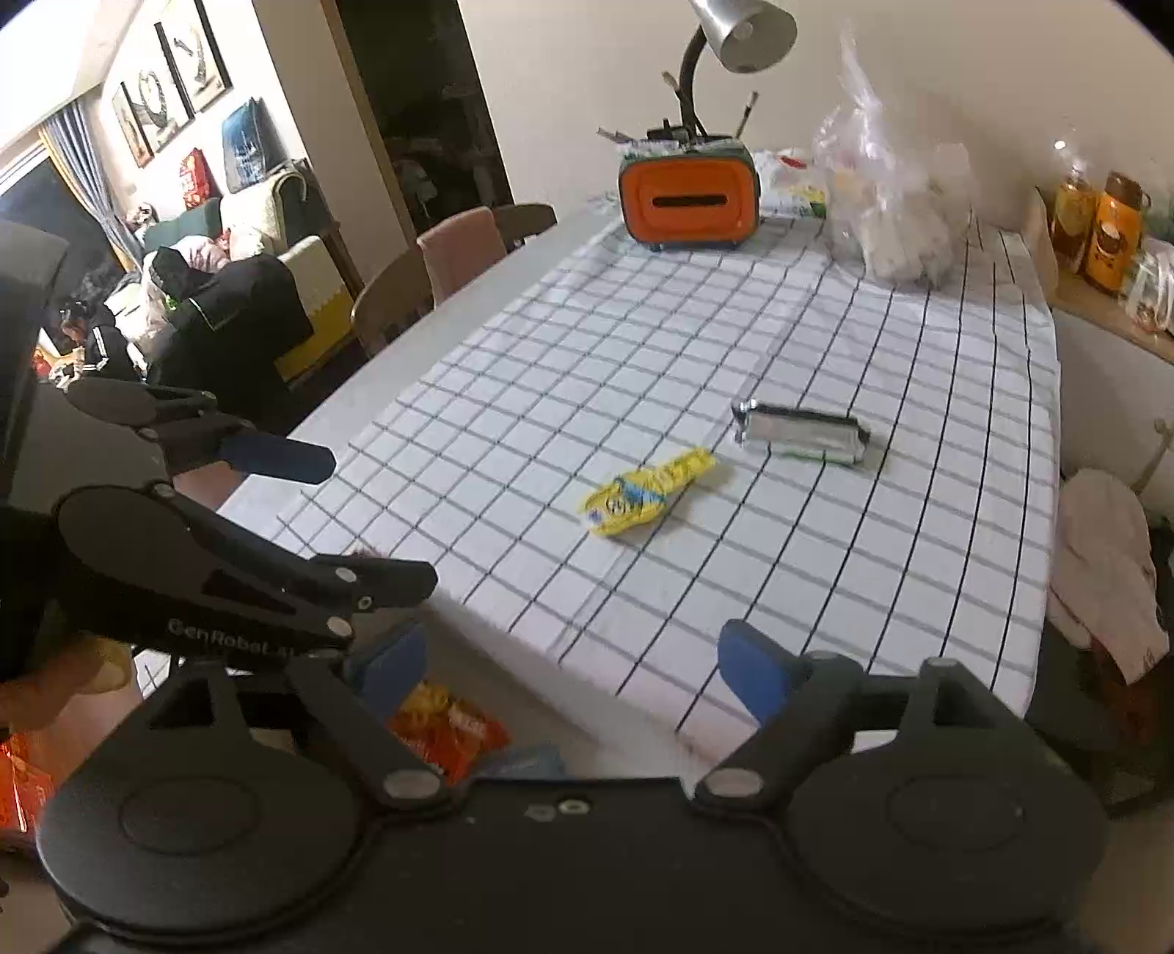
**Question:** Suppose the arm on whichever side of the frame is closer handles the red snack bag at (193, 170). Is that the right-side arm?
**Answer:** no

**Question:** If this photo were rotated 90 degrees counterclockwise, would the red snack bag at (193, 170) end up nearer the top or bottom?
**Answer:** bottom

